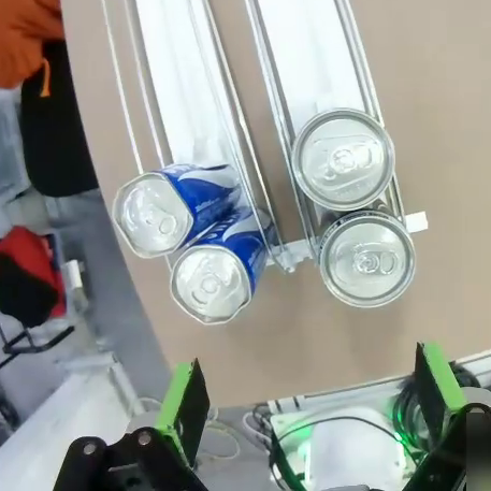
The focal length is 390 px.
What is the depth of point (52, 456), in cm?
109.1
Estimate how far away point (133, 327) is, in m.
1.49
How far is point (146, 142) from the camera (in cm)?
35.1
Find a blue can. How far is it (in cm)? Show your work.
Location: (217, 273)
Edges: (201, 238), (254, 291)
Apparent size = sqrt((254 - 201)^2 + (291 - 238)^2) = 75 px
Physical size: about 4.5 cm
Distance from the camera = focal length * physical size / apparent size = 390 * 4.5 / 75 = 23.4 cm
